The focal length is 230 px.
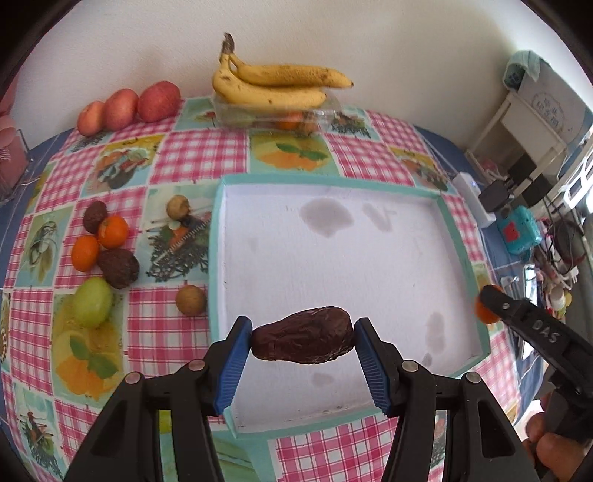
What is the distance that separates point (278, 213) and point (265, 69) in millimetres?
222

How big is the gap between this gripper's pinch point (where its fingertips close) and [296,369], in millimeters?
70

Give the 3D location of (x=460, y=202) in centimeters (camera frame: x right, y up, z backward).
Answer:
(28.7, 10.4, -32.4)

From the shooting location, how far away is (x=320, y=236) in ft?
0.758

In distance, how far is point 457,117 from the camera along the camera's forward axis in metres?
0.417

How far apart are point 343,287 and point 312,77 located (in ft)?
0.977

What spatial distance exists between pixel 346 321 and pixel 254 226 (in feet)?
0.491

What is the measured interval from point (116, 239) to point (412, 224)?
0.342 meters

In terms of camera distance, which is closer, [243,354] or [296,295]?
[243,354]

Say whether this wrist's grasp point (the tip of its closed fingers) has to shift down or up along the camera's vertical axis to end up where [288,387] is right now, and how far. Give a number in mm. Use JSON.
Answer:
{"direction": "down", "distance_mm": 69}

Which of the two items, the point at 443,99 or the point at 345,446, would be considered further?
the point at 443,99

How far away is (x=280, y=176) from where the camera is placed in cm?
22.2

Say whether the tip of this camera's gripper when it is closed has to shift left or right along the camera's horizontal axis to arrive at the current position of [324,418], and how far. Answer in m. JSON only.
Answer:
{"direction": "right", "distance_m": 0.020}

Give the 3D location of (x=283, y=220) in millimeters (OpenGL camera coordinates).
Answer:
(-17, 42, -230)

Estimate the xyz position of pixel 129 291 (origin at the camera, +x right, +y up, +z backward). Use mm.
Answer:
(-162, -29, -170)

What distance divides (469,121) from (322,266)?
2.127 feet

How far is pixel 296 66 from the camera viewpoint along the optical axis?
24.2 centimetres

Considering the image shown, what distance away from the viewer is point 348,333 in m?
0.100

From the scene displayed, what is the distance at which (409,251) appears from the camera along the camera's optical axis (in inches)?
9.82

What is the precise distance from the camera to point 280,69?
23.8cm

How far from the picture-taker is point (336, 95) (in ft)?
1.237

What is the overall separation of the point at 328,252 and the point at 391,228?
0.304 feet

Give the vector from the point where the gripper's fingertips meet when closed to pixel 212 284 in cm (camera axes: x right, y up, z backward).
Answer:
(-6.6, 1.7, -3.2)

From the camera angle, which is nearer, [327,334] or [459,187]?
[327,334]

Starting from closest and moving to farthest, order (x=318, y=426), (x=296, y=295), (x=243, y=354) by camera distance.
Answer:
1. (x=243, y=354)
2. (x=318, y=426)
3. (x=296, y=295)

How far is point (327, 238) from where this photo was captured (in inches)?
9.13

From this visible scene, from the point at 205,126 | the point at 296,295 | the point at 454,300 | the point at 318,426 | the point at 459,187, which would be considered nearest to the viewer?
the point at 318,426
